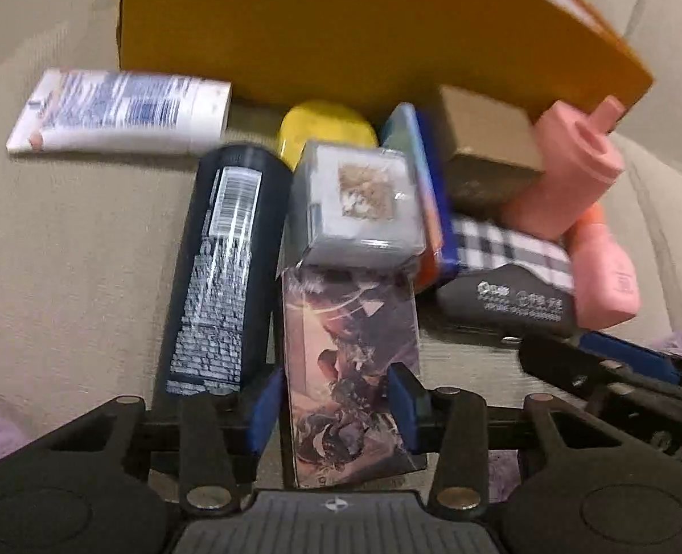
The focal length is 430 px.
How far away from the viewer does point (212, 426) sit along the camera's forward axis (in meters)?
0.083

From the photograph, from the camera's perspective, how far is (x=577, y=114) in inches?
7.85

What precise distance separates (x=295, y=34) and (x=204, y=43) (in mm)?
44

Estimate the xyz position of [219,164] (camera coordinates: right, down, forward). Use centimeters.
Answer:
(-4.8, -4.5, 16.1)

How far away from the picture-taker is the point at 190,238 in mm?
150

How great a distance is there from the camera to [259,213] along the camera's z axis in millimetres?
159

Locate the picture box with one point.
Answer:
(351, 360)

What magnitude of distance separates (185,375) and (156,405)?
0.015m

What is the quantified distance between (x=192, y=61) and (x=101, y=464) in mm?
186

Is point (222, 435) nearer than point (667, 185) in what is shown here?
Yes

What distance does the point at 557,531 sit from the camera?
0.048 metres

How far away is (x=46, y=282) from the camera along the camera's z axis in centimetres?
14.5

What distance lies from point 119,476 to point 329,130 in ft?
0.579

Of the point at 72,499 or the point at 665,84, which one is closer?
the point at 72,499

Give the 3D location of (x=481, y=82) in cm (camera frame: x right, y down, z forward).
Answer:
(7.4, -10.2, 19.9)

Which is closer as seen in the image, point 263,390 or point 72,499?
point 72,499

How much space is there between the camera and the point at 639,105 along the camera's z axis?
0.443 metres

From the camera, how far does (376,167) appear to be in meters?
0.165
